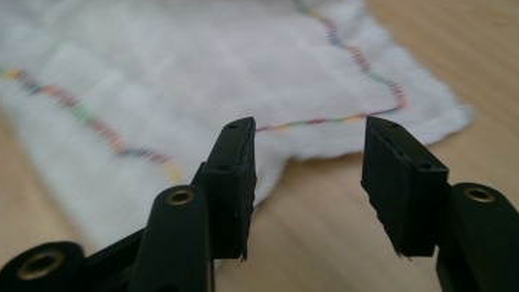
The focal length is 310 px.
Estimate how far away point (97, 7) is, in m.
0.211
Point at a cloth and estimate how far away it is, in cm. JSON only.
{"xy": [196, 55], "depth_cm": 19.2}
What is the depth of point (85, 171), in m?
0.153
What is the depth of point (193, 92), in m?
0.177
